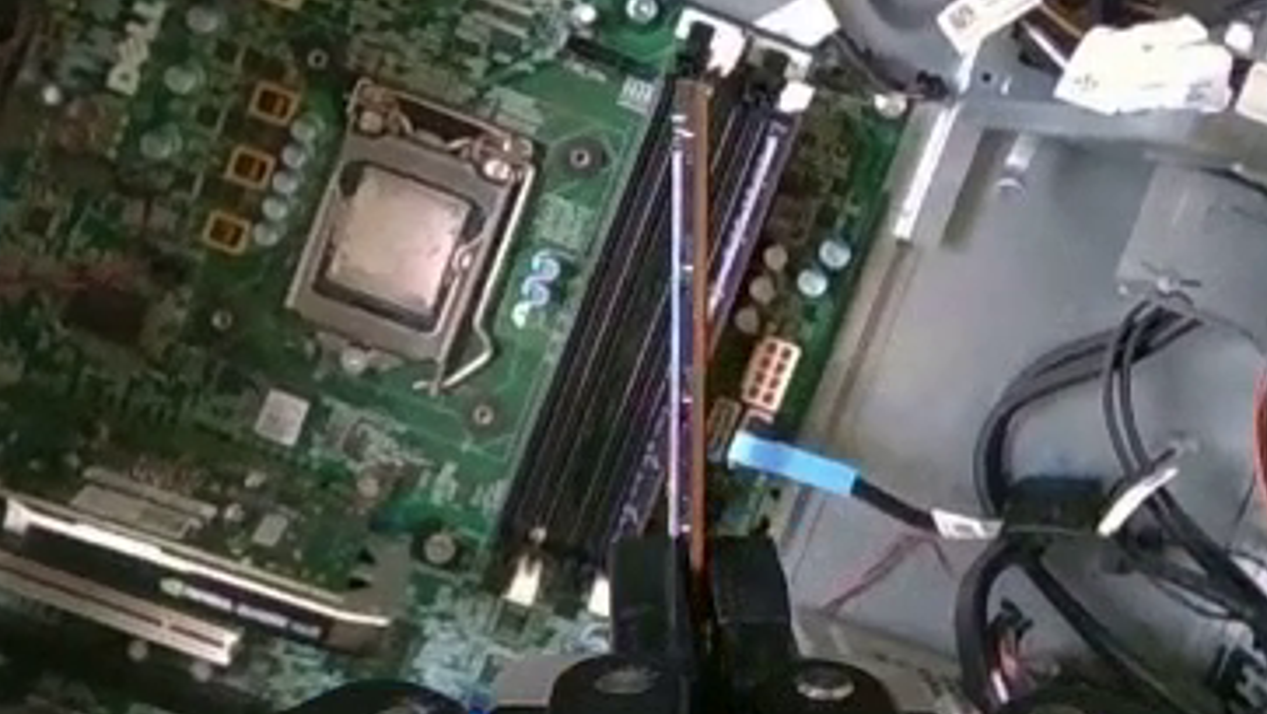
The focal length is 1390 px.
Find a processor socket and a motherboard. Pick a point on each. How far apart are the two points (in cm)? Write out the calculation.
Processor socket: at (397, 271), depth ≈ 37.0 cm
Motherboard: at (211, 411), depth ≈ 37.6 cm
Offset in the image plane ≈ 6.4 cm
Depth offset = 37.6 − 37.0 = 0.6 cm
Straight-line distance = √(offset in the image plane² + depth offset²) = √(6.4² + 0.6²) = 6.4 cm
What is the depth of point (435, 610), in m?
0.381
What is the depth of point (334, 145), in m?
0.372
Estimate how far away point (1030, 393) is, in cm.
39.1
